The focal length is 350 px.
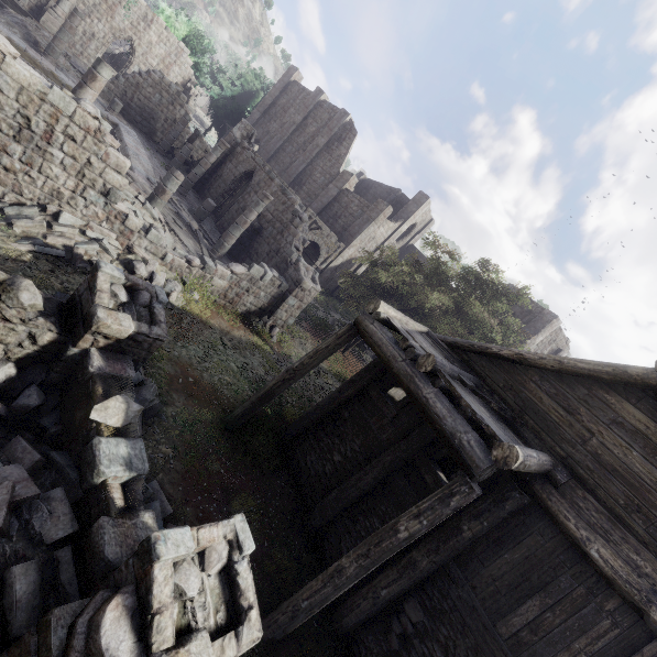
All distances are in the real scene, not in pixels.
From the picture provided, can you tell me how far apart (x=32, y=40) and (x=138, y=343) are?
24.7 m

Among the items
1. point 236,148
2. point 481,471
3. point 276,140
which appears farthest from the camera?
point 276,140

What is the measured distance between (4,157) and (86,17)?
29492 mm

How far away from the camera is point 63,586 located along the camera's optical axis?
430 cm

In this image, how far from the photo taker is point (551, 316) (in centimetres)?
3012

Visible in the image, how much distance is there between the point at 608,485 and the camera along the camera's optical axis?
643cm

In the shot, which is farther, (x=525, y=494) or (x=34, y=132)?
(x=34, y=132)

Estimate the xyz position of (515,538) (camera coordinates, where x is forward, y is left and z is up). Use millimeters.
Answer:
(6786, -3644, -4088)

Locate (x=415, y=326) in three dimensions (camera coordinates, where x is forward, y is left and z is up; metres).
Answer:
(9.78, -2.43, 0.07)

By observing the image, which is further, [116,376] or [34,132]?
[34,132]

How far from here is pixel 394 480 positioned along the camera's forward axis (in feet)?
27.9

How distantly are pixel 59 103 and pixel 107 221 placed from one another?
3.16 m

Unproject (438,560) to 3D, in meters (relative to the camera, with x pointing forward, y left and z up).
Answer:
(7.06, -2.22, -4.68)

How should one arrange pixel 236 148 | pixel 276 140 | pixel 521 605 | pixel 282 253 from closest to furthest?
pixel 521 605, pixel 282 253, pixel 236 148, pixel 276 140

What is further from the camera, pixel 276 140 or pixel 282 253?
pixel 276 140

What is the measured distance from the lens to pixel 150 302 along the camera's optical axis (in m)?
7.26

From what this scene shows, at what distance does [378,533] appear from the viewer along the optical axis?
20.0 feet

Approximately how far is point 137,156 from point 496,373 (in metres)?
19.4

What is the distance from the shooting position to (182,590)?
3.76 meters

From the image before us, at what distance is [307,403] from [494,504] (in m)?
8.60

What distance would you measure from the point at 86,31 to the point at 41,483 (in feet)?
124

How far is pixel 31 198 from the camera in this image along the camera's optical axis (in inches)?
387

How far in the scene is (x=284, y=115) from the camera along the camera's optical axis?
124 ft
